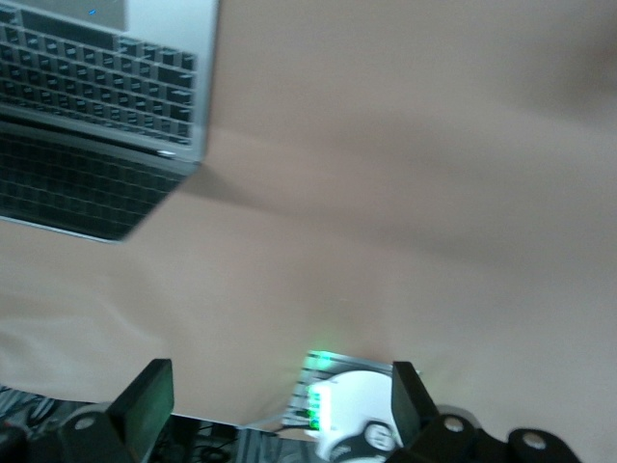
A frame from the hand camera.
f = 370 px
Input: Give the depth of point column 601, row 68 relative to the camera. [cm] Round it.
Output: Approximately 38cm.
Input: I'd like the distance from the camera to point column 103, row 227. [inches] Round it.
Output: Somewhere near 11in.
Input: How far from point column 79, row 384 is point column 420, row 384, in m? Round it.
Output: I'd say 0.77m.
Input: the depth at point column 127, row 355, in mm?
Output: 646mm or so.
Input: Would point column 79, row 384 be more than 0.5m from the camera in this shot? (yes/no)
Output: yes
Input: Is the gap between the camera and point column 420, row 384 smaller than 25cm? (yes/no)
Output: yes
